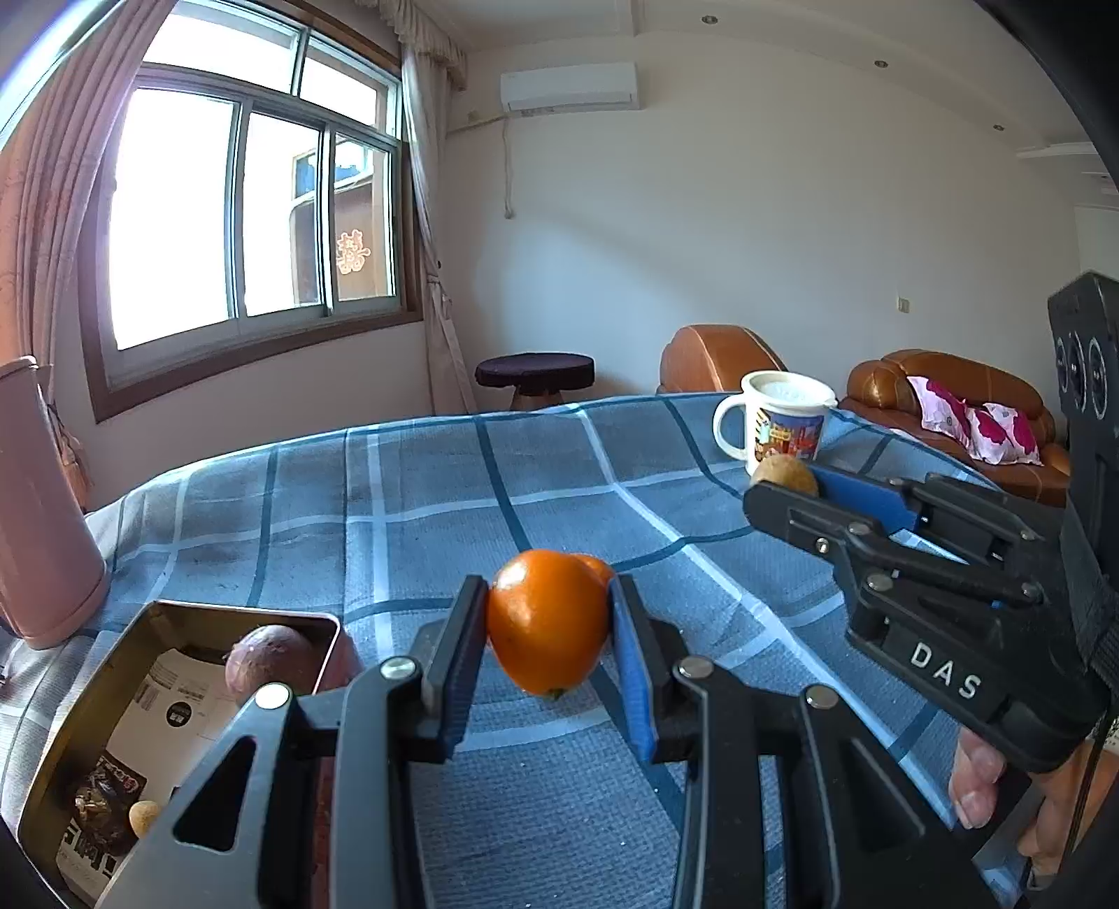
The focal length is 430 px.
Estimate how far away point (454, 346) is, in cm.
227.8
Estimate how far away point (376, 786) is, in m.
0.048
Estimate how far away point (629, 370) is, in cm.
240.7
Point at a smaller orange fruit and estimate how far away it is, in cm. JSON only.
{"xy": [545, 607], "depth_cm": 10.2}
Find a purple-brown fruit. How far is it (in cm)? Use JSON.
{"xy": [273, 652], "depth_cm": 14.6}
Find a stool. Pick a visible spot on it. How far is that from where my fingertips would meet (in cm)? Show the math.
Where the fingertips would meet: at (546, 590), depth ≈ 13.1 cm
Stool: at (538, 377), depth ≈ 197.8 cm
Forward = object depth − fingertip depth = 197.8 − 13.1 = 184.7 cm
Right of the fingertips ≈ -4.1 cm
Down from the fingertips ≈ -51.3 cm
Distance = √(forward² + right² + down²) = √(184.7² + (-4.1)² + (-51.3)²) = 191.7 cm
